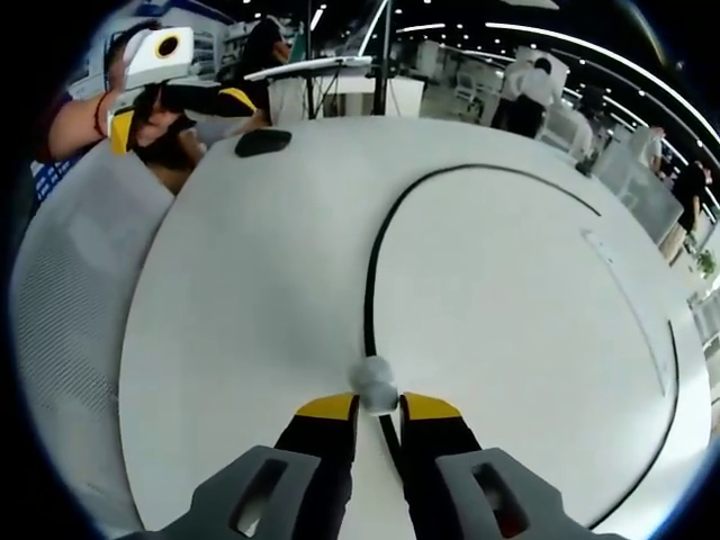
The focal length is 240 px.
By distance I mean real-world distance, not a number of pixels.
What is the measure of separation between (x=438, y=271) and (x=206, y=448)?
0.691 ft

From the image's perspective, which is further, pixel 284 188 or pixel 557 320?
pixel 284 188

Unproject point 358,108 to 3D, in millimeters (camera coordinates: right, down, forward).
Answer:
(-104, -1469, 1646)

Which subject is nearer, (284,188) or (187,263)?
(187,263)

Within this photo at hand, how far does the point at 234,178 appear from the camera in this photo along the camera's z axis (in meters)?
0.267

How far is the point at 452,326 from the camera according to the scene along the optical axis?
156mm

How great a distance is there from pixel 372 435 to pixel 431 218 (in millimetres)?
195

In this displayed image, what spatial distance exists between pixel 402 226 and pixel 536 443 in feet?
0.692

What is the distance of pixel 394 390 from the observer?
106mm

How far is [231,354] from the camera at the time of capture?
132 mm

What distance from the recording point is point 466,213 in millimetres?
237

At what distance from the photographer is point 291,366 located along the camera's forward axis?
0.133m

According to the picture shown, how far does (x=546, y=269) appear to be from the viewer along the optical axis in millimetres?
197

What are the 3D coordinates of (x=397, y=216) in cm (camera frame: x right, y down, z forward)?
(2.6, -6.2, 22.3)

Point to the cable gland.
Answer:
(375, 385)

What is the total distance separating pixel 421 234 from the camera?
209 millimetres

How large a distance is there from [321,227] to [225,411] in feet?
0.545
